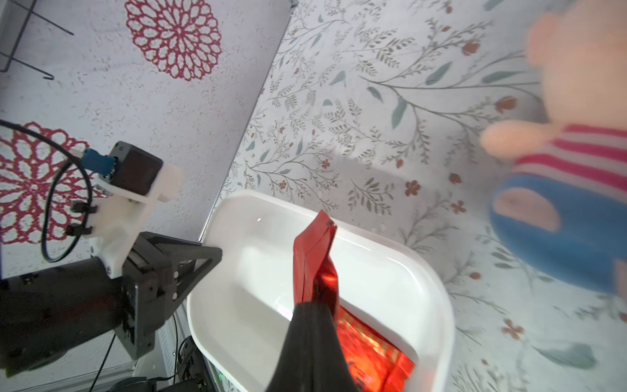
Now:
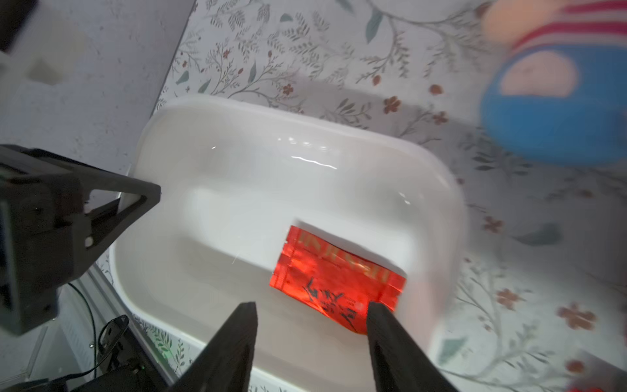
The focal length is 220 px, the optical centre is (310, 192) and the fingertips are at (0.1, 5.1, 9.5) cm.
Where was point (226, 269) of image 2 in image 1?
[265, 320]
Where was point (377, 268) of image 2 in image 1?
[386, 346]
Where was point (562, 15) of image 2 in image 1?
[552, 147]
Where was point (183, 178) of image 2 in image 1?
[238, 239]
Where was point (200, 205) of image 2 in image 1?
[250, 261]
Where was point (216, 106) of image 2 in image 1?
[262, 200]
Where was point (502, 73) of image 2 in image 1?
[495, 194]
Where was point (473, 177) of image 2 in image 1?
[491, 273]
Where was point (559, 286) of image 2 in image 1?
out of view
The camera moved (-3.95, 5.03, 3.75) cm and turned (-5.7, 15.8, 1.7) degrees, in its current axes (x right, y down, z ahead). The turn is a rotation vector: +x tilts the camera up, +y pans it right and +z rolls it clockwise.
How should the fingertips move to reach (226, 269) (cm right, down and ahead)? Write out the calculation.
Match in image 1: (265, 320)
Lens distortion: small, but non-square pixels can throw off triangulation
Estimated depth ≈ 22.1 cm
Right of the camera ≈ -8.5 cm
Down from the camera ≈ 7.2 cm
Offset = (right, down, depth) - fingertips = (-8.5, 7.2, 22.1) - (0.1, 5.1, 9.5) = (-8.6, 2.1, 12.6) cm
If I closed now, would that point be between the fingertips? no
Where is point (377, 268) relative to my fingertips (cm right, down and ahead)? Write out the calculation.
Match in image 1: (386, 346)
Lens distortion: small
Without the rotation = (386, 346) rotated by (5.7, -15.8, -1.7) degrees = (324, 307)
Shift in x = 324 - 377 = -53 px
Pixels from centre = 324 - 310 = 14 px
Depth = (focal length * move right - pixels from centre * move ahead) / shift = (220 * (-3.95) - 14 * 3.75) / (-53) = (-869 - 52.5) / (-53) = -921.5 / (-53) = 17.4 cm
Right of the camera ≈ 5.3 cm
Down from the camera ≈ 5.6 cm
Offset = (right, down, depth) - fingertips = (5.3, 5.6, 17.4) - (0.1, 5.1, 9.5) = (5.2, 0.5, 7.9) cm
If I closed now, would that point be between the fingertips? no
